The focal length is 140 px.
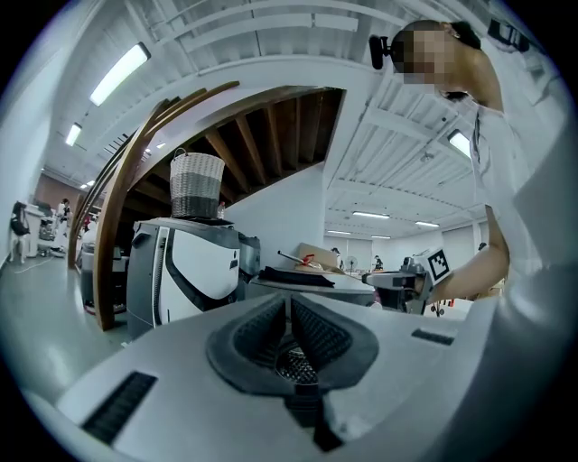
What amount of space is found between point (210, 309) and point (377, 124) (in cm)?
219.4

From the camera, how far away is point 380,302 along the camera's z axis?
27.9 cm

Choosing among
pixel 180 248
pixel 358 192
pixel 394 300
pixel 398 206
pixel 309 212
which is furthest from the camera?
pixel 398 206

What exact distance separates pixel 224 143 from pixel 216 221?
84.3 centimetres

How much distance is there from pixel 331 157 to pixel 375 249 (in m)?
4.73

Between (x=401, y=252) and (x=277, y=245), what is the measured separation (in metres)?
5.94

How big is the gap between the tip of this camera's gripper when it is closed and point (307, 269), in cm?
116.1

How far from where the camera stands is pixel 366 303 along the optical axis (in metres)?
0.45

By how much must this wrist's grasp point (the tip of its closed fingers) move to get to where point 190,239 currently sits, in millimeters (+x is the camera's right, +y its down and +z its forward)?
(-510, -1, 506)

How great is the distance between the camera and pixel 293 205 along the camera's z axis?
2064 mm

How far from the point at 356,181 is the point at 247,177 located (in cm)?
235.7

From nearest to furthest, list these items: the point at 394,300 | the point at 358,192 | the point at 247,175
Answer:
1. the point at 394,300
2. the point at 247,175
3. the point at 358,192

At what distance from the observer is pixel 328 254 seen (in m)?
1.86

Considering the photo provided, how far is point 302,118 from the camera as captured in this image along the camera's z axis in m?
1.25

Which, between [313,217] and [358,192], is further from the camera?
[358,192]

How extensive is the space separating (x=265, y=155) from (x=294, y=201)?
0.80m

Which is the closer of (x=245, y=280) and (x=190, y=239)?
(x=190, y=239)

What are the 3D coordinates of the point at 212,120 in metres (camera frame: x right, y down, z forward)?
(-0.575, -0.839, 0.804)

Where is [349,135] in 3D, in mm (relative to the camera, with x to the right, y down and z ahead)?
(747, -1128, 1369)

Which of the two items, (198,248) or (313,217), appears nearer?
(198,248)

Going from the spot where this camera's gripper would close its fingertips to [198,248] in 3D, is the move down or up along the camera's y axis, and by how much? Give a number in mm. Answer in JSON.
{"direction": "down", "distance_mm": 45}

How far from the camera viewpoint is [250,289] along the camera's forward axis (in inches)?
19.19

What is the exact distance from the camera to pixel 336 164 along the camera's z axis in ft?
6.46

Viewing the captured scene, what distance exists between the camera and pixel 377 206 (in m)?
3.72

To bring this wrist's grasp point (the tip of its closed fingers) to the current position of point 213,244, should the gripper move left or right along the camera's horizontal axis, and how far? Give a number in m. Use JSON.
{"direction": "left", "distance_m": 0.400}

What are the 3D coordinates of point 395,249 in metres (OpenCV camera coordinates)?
(4.625, 0.866, 4.974)

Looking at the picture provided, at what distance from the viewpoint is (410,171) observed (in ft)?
6.61
